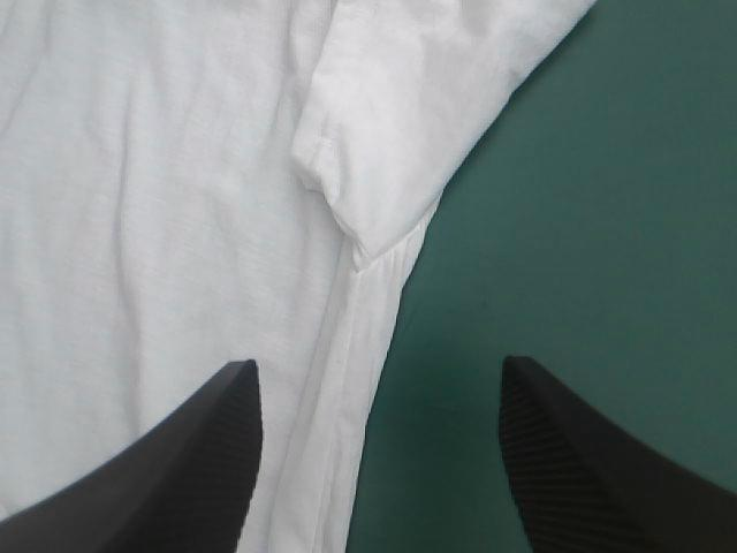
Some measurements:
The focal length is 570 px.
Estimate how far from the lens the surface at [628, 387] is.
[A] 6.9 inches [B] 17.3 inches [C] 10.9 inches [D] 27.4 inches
C

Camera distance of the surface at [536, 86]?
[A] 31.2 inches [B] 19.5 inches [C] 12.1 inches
C

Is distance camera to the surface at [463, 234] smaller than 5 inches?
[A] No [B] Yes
A

